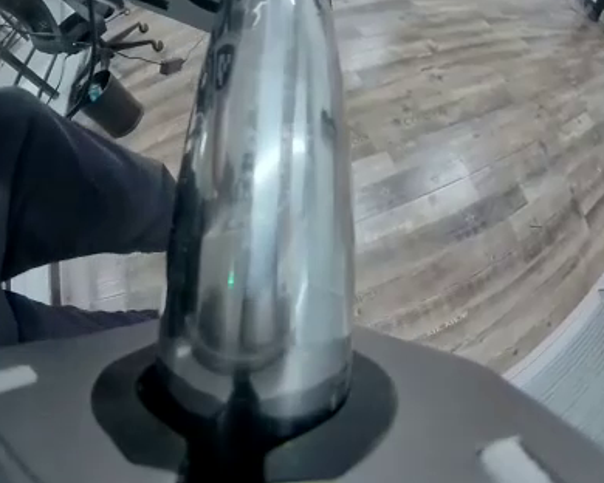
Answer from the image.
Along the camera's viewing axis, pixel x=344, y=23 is 87.7cm out.
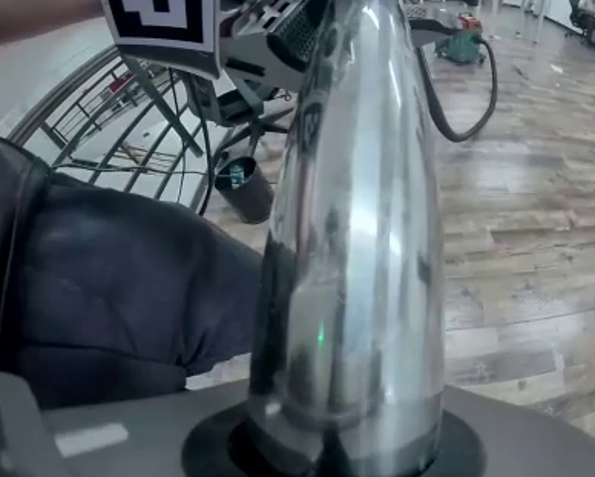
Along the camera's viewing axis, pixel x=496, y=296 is 62.9cm out.
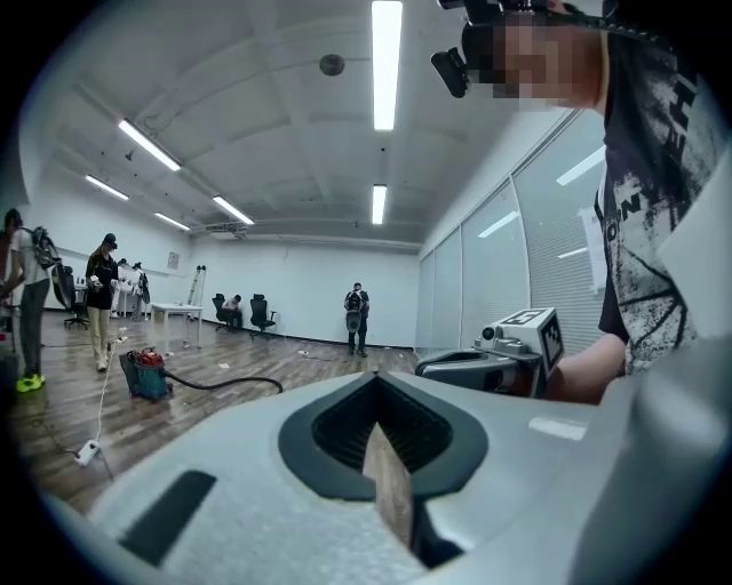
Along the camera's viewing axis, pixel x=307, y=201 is 404.5cm out.
